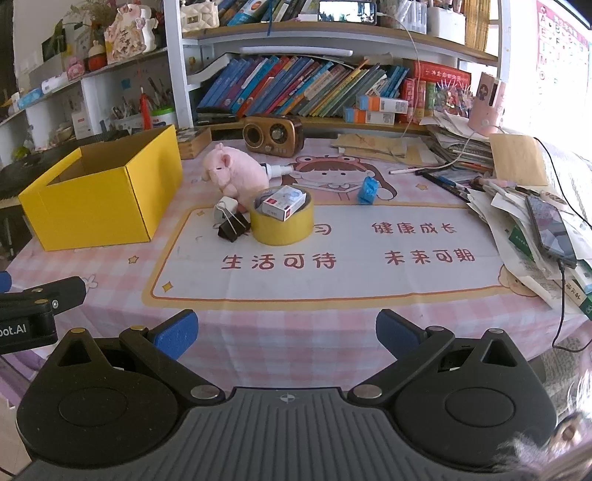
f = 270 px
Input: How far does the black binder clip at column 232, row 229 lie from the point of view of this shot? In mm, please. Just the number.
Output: 357
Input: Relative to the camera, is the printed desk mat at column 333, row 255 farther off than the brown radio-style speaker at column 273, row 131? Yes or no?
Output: No.
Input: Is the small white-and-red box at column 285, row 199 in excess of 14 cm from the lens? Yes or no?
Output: Yes.
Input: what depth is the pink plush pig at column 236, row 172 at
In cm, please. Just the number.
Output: 37.4
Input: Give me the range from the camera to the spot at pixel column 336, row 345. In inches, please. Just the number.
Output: 10.1
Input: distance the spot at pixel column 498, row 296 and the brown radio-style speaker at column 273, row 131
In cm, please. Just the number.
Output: 51.0
